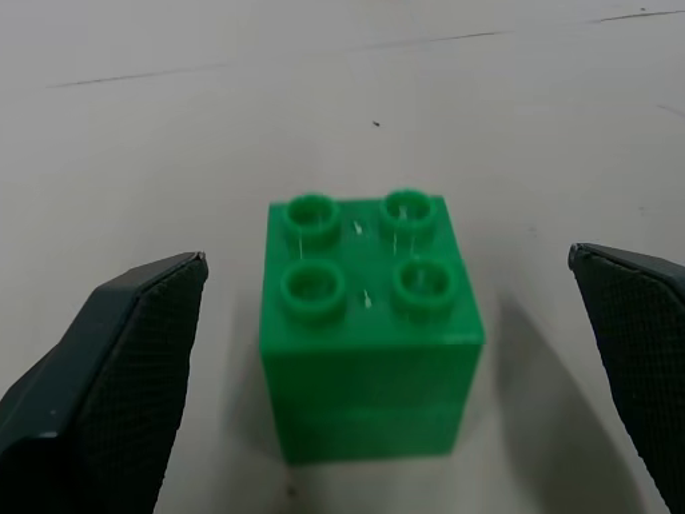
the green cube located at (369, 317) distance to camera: 8cm
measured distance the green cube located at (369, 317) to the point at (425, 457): 4cm
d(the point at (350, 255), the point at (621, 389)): 5cm
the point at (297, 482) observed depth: 10cm
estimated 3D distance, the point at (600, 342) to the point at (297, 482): 6cm
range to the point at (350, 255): 9cm
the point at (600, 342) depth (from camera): 9cm
